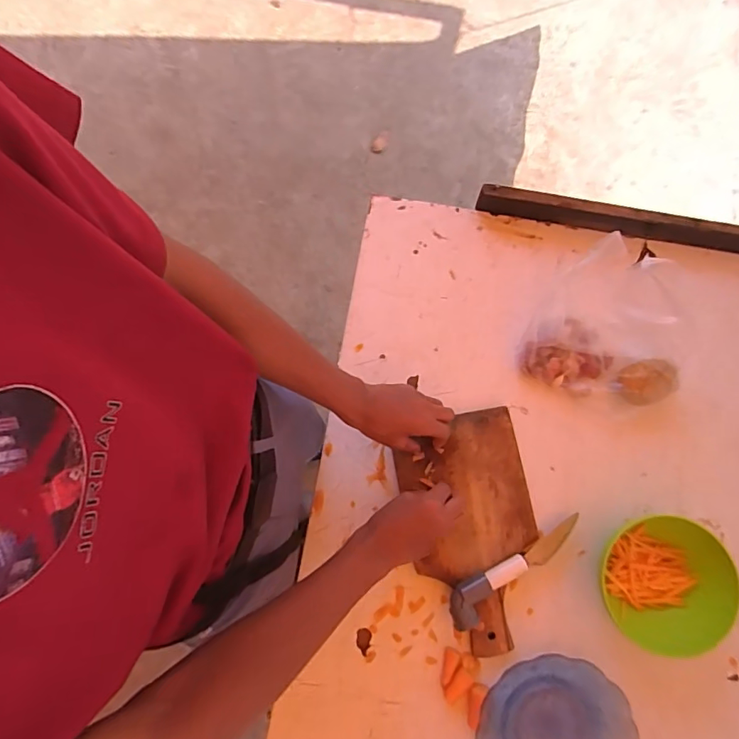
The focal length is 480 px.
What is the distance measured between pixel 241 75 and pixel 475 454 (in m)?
1.531

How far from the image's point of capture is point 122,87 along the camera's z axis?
1.549 meters

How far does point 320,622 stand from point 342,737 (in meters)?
0.264

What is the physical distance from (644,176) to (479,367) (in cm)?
121.6

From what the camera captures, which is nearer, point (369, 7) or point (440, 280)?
point (440, 280)

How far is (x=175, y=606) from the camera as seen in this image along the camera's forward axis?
0.342 m

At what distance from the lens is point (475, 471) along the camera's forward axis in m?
0.629

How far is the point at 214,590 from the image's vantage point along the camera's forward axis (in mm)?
412

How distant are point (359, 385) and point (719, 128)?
5.357 ft

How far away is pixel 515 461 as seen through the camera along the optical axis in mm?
632

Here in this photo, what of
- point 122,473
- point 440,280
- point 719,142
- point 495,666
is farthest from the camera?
point 719,142

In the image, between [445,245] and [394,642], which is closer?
[394,642]

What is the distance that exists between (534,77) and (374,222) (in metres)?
1.220

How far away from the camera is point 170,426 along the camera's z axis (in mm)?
319

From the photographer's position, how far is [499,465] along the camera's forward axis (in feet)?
2.073

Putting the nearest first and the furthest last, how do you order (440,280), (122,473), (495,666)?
(122,473) < (495,666) < (440,280)

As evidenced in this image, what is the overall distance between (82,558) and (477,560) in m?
0.470

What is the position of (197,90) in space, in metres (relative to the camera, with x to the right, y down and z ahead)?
(-0.548, -0.892, 1.571)

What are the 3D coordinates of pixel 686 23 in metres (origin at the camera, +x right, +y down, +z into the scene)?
(1.018, -1.112, 1.560)

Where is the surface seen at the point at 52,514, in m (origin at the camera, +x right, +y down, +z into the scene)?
(-0.153, 0.070, 0.235)

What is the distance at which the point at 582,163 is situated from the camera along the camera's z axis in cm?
150.5

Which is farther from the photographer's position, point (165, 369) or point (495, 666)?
point (495, 666)

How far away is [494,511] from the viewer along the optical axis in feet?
2.030
